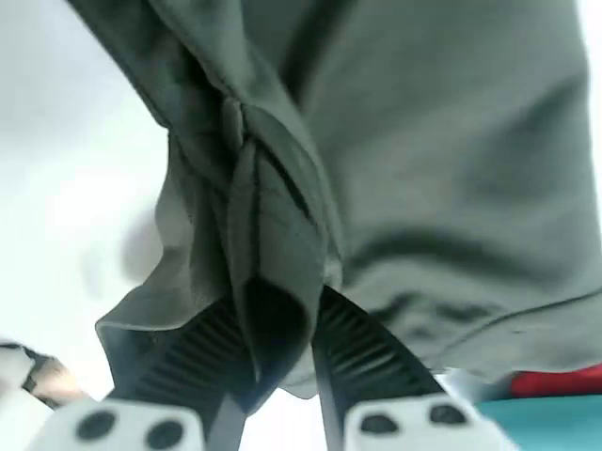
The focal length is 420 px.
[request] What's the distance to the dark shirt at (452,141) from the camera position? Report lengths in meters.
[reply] The dark shirt at (452,141) sits about 0.139 meters away.
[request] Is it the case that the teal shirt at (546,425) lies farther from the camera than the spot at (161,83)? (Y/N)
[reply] Y
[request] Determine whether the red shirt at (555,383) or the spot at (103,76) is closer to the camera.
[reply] I'd say the spot at (103,76).
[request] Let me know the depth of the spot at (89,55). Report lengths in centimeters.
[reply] Around 13.4 centimeters.
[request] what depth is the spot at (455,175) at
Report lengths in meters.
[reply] 0.146 meters.
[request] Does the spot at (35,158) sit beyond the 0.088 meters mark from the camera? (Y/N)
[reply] Y
